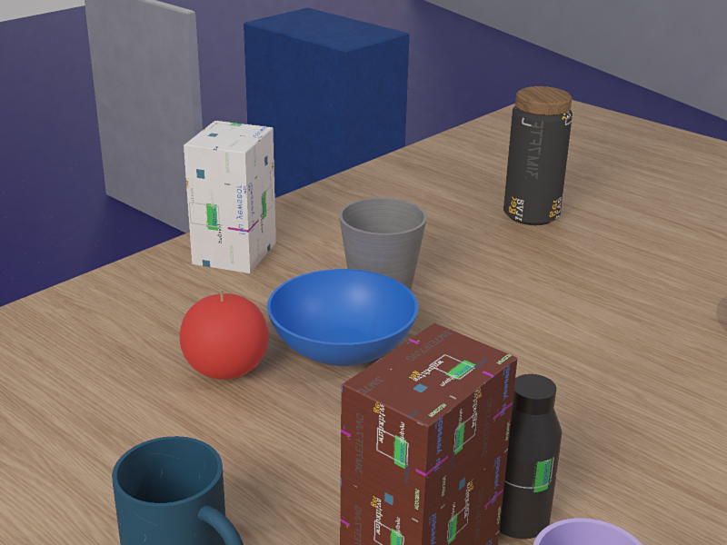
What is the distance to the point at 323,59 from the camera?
2.482m

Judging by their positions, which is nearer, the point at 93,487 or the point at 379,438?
the point at 379,438

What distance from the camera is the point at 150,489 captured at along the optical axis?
2.310 ft

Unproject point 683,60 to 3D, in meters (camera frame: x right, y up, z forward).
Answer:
(1.337, 0.886, 4.220)

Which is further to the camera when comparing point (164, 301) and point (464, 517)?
point (164, 301)

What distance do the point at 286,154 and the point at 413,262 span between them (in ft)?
5.741

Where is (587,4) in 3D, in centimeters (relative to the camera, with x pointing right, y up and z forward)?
(103.0, 123.1, 465.0)

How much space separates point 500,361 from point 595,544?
0.399 ft

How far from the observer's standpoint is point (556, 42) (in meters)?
4.895

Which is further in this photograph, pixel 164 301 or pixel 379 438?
pixel 164 301

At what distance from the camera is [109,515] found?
734mm

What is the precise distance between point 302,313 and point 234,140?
0.654 feet

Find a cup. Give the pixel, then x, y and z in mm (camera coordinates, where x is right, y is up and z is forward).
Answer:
(383, 248), at (19, 23, 964)

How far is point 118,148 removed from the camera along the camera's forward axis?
318.5 cm

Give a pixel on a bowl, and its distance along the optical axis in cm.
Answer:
(342, 315), 97.3 cm

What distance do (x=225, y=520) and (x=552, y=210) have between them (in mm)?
654

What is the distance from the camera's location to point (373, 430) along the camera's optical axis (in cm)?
60.4

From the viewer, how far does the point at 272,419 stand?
84.0 centimetres

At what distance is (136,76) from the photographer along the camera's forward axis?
117.39 inches
